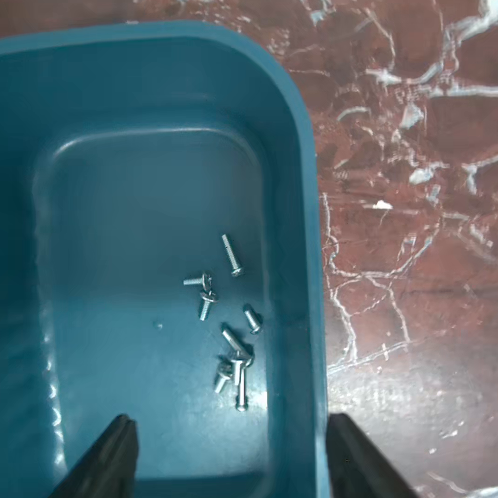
**how far forward must the claw go to be level with the small silvery metal screw @ (x=232, y=258)
Answer in centimeters. A rough figure will do. Return JSON.**
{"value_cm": 9}

